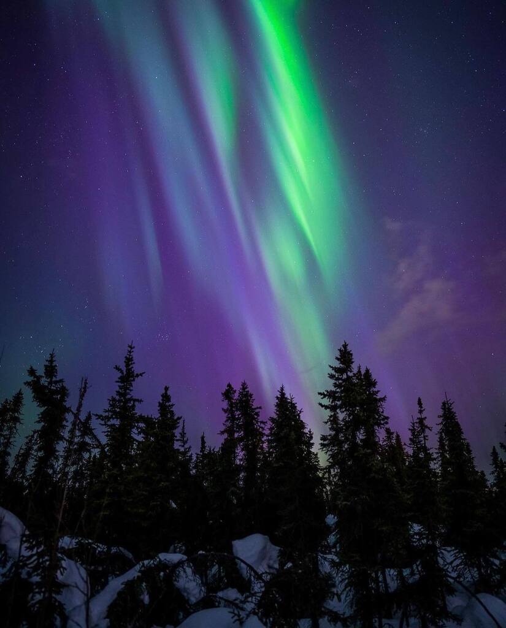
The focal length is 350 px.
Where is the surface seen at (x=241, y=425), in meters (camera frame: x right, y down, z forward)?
(-1.21, 11.60, 36.97)

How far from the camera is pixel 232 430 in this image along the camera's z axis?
36.8 meters

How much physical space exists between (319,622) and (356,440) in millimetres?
13660

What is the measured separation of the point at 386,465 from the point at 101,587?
599 inches

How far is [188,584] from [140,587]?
11.8 m

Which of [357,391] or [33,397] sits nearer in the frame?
[357,391]

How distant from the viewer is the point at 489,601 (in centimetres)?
1338

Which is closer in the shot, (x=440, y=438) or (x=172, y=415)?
(x=172, y=415)

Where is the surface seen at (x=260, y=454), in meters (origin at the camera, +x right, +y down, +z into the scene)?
(0.78, 13.79, 34.91)

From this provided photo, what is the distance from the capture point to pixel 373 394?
23.1 meters

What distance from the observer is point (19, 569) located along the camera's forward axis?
657 cm

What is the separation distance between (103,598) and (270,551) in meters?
20.5

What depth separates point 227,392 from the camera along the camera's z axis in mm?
38250

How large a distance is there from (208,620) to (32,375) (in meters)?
28.2

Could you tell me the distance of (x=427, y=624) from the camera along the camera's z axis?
22.1m

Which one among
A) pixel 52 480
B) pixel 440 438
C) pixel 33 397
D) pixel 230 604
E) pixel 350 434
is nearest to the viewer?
pixel 230 604

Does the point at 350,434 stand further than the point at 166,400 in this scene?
No

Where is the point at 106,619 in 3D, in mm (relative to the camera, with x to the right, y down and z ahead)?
(-3942, 8222, 9539)

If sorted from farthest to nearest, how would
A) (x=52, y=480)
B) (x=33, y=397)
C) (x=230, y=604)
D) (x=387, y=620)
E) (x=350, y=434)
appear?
(x=33, y=397)
(x=387, y=620)
(x=350, y=434)
(x=52, y=480)
(x=230, y=604)

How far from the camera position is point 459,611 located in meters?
22.9

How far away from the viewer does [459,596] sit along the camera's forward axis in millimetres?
27359

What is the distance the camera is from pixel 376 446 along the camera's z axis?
20.1m

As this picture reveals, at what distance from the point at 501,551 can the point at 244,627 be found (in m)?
44.0
